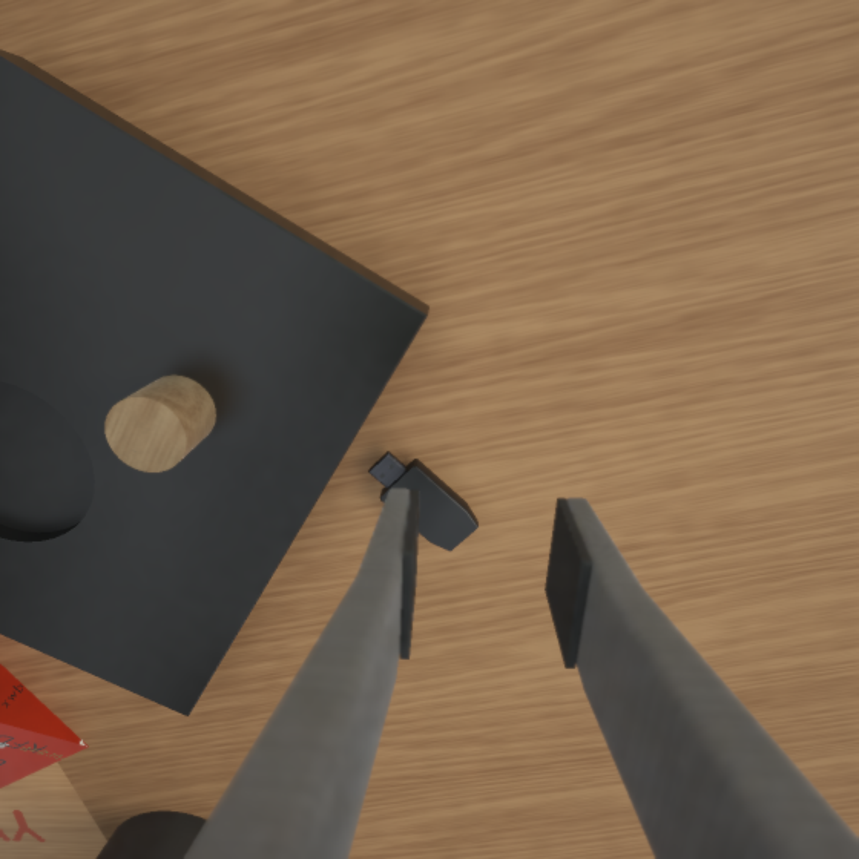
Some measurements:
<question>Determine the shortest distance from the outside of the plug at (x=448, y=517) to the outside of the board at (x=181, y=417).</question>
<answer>0.8 centimeters</answer>
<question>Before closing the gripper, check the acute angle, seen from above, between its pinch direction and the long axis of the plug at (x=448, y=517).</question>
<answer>42°</answer>
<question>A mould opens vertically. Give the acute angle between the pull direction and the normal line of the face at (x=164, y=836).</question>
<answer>83°</answer>
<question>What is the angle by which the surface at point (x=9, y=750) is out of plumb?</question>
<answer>66°</answer>
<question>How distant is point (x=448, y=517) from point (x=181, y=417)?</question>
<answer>7.1 centimeters</answer>
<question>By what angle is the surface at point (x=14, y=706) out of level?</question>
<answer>90°</answer>
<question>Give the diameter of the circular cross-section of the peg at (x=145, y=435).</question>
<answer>1.7 centimeters</answer>
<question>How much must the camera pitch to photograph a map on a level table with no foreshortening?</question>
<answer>21°</answer>
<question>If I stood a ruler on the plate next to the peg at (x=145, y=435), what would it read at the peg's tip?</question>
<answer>1.7 centimeters</answer>
